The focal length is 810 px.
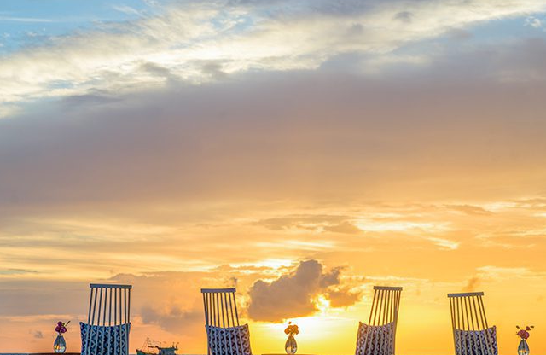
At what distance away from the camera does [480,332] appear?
31.3 feet

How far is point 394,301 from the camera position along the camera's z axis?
9.78m

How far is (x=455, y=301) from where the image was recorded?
9.87m

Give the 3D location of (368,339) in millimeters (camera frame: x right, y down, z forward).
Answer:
(1128, 1901, 9501)

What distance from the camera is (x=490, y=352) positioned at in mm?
9503

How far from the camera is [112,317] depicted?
931 cm

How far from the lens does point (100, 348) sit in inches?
355

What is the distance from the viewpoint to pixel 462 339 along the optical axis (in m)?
9.58

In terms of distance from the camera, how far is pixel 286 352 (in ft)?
33.5

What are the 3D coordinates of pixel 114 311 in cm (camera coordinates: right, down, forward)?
(-181, 153, 930)

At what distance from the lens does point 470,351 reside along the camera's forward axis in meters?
9.52
